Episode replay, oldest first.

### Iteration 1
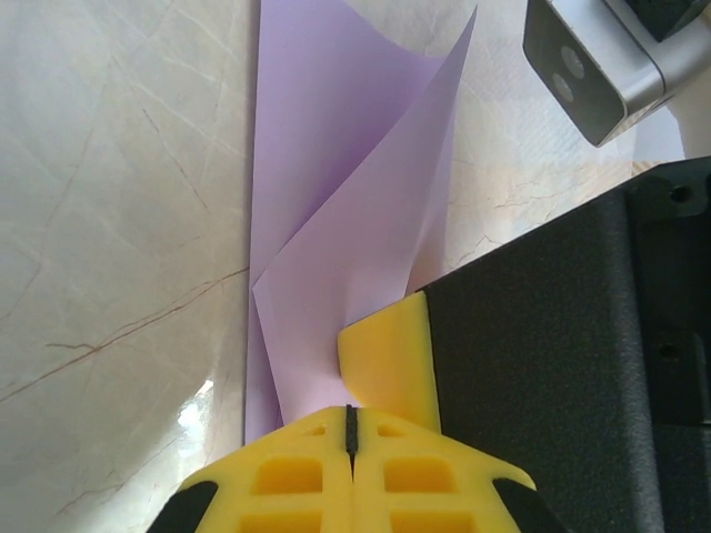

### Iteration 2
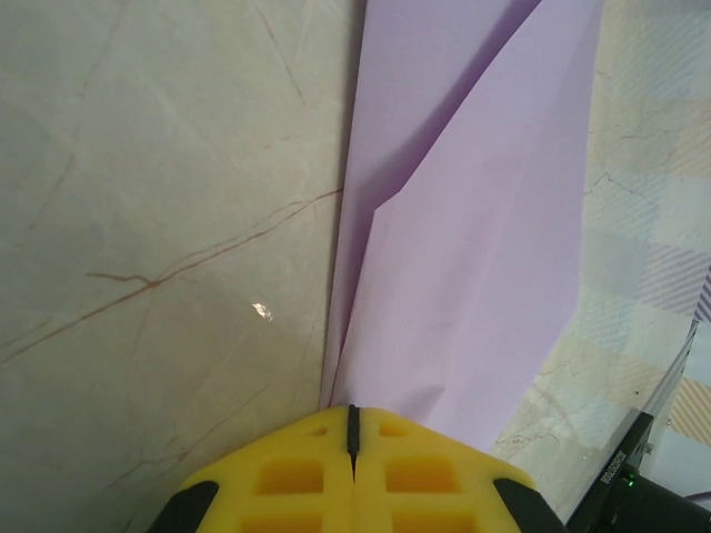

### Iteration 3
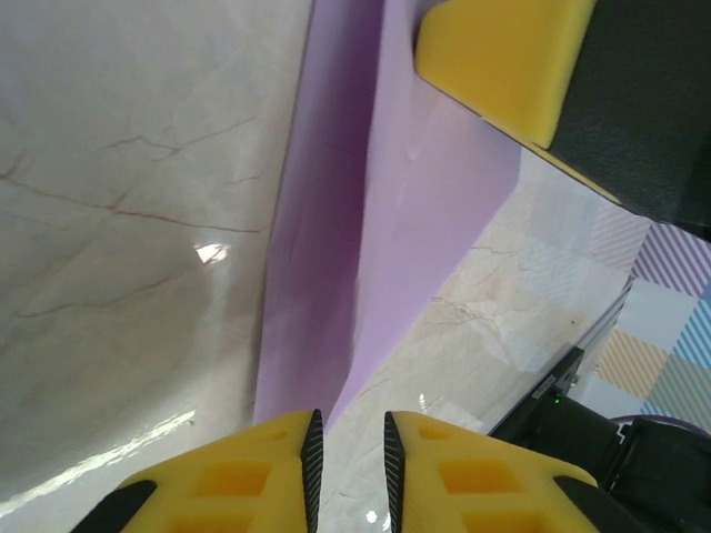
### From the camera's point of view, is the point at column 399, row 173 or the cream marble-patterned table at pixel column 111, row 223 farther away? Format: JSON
{"answer": "point at column 399, row 173"}

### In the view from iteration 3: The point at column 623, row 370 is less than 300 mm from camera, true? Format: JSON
{"answer": false}

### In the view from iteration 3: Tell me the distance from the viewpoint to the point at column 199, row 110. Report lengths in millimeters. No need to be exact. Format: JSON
{"answer_mm": 76}

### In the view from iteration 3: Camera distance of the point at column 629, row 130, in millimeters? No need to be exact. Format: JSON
{"answer_mm": 87}

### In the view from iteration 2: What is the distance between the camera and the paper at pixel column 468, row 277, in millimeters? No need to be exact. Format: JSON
{"answer_mm": 115}

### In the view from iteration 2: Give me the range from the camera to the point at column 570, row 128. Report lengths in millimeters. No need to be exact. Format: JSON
{"answer_mm": 135}

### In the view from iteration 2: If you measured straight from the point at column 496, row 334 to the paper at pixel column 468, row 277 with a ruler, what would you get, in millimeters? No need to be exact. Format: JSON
{"answer_mm": 36}

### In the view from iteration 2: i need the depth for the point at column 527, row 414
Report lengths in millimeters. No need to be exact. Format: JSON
{"answer_mm": 180}

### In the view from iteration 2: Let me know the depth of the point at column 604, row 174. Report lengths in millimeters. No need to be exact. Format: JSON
{"answer_mm": 167}

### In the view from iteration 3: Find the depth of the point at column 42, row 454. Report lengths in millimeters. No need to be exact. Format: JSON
{"answer_mm": 79}

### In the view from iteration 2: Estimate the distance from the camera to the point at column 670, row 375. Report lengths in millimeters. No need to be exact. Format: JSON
{"answer_mm": 496}

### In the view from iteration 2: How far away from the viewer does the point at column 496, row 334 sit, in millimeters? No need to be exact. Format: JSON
{"answer_mm": 140}

